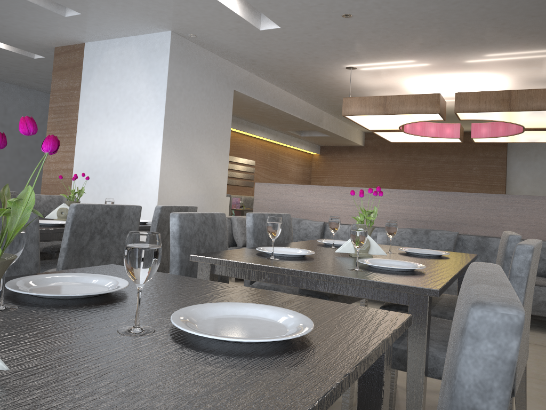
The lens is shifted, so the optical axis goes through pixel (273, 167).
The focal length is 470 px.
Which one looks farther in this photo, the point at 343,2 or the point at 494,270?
the point at 343,2

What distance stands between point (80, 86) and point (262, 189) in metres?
2.42

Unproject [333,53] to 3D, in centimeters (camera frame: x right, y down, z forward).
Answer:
(68, -128, 528)

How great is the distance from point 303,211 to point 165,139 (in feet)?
5.45

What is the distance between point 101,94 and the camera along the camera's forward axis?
17.4ft

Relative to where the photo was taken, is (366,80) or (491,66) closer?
(491,66)

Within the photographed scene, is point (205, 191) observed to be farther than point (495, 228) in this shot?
Yes

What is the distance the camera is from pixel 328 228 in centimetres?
483

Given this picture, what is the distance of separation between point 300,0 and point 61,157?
133 inches

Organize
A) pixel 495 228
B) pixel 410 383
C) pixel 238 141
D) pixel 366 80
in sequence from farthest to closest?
pixel 238 141 > pixel 366 80 > pixel 495 228 > pixel 410 383

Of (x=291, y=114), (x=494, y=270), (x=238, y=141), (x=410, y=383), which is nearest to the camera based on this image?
(x=494, y=270)

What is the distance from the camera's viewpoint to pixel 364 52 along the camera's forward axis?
5.17 meters

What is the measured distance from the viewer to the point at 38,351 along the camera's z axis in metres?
0.56

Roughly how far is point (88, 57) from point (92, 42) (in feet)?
0.58

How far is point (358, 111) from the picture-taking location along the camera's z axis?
18.6 feet

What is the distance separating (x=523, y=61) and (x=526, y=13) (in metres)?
1.37

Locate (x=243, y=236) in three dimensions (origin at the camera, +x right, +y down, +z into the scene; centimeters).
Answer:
(-29, 68, 464)

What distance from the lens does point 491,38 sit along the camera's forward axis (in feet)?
14.8

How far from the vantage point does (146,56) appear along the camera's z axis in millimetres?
5028

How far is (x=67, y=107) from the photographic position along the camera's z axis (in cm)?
555

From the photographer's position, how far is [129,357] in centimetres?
56

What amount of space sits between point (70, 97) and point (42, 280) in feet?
16.7

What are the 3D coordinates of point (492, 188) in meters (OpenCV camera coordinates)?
(4.49, 0.41, 9.62)
